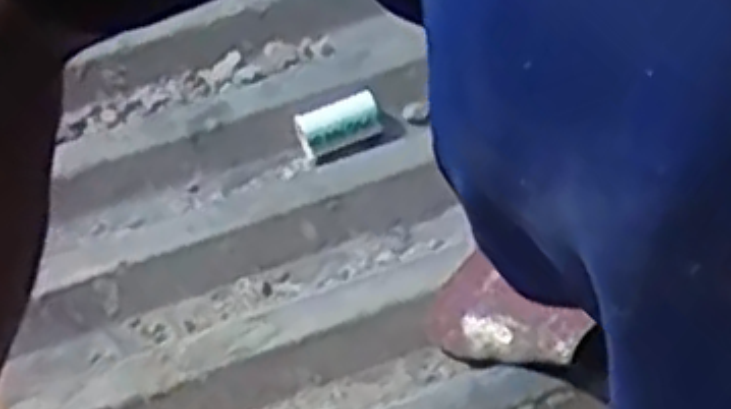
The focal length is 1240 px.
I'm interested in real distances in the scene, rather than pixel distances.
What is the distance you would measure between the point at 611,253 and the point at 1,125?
7.27 inches

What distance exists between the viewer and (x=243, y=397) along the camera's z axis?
62.6 centimetres

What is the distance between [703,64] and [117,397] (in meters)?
0.485

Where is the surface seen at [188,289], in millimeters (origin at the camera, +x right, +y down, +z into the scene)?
(-96, 47, 675)

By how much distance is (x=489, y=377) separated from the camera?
23.64 inches

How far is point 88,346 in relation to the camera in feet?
2.149

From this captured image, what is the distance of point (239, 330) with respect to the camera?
63.8cm

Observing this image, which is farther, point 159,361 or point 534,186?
point 159,361

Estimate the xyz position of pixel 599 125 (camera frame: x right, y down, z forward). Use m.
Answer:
(0.036, -0.012, 0.191)

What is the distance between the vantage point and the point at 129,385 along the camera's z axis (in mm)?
622

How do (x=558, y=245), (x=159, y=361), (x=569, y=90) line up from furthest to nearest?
(x=159, y=361), (x=558, y=245), (x=569, y=90)

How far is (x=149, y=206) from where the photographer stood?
71.8cm

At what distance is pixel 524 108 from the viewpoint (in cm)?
19.9

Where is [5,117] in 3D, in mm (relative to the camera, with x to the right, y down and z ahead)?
(-95, -23, 332)

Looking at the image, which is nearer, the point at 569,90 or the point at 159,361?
the point at 569,90

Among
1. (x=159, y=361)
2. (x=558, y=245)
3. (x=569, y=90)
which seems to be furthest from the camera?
(x=159, y=361)

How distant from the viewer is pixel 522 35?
7.49 inches

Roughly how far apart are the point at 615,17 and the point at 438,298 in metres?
0.461

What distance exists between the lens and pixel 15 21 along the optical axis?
33.2 cm

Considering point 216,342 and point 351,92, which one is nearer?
point 216,342

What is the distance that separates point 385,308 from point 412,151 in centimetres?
12.0

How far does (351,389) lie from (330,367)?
0.051ft

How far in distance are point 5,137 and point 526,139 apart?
0.177 metres
